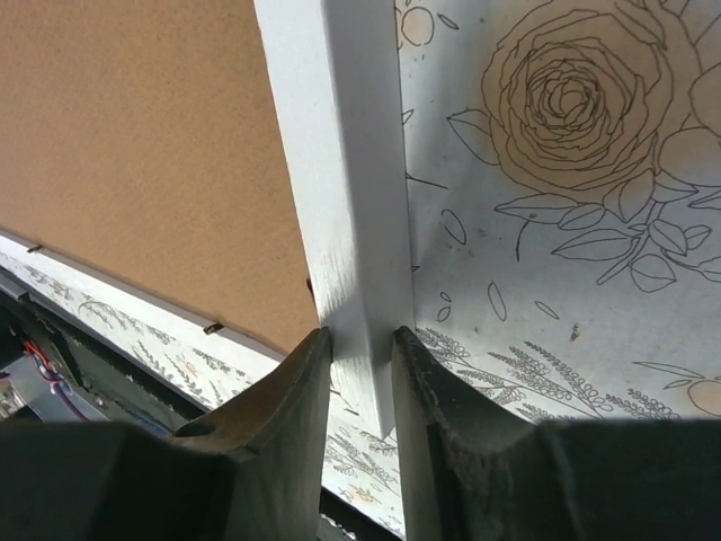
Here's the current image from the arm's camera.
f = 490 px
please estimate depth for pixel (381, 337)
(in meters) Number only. 0.141
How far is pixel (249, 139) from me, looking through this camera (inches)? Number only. 5.8
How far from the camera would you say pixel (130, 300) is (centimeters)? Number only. 26.7
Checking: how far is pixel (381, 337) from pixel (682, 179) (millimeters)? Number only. 83
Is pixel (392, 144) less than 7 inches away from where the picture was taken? yes
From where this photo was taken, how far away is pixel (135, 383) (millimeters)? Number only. 381
